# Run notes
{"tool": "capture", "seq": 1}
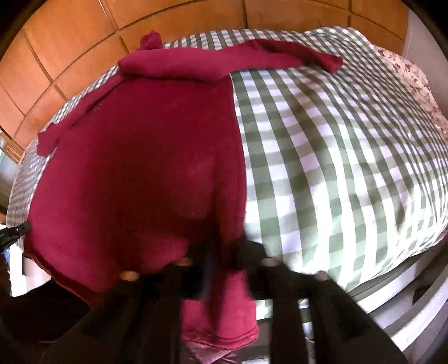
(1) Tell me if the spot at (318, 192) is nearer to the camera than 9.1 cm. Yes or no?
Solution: No
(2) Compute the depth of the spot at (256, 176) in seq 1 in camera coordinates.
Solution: About 14.2 cm
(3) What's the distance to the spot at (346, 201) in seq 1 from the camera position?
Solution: About 12.0 cm
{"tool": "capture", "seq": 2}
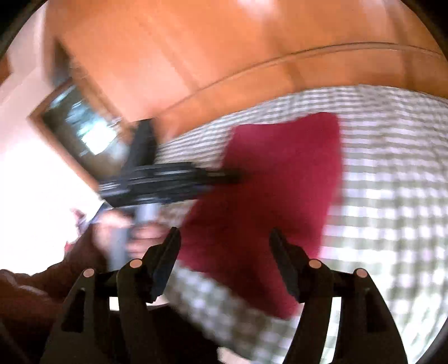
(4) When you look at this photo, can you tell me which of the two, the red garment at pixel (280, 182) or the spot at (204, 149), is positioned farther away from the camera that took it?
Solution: The spot at (204, 149)
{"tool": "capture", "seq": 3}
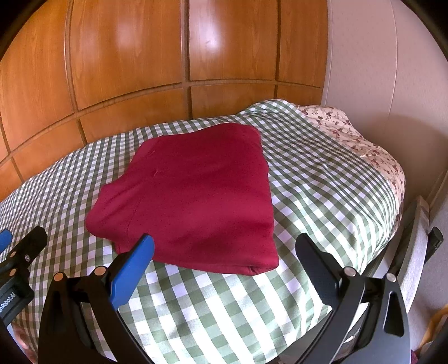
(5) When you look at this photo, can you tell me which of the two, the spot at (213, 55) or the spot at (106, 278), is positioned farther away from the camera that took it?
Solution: The spot at (213, 55)
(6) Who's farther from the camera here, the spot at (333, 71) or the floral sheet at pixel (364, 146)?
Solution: The spot at (333, 71)
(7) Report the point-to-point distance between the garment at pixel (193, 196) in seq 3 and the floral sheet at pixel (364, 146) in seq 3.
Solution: About 64.1 cm
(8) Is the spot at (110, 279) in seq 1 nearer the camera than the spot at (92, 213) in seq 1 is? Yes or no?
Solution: Yes
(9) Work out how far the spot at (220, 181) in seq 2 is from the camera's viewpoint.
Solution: About 19.9 cm
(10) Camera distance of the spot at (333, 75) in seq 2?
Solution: About 32.6 cm
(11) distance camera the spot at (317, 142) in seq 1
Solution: About 14.1 cm
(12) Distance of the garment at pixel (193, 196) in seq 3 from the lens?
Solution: About 18.3 cm
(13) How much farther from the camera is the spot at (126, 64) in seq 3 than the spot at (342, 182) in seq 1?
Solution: 23.9 cm
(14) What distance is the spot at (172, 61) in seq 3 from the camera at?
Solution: About 42.4 cm
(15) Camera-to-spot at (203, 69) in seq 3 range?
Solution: About 48.4 cm
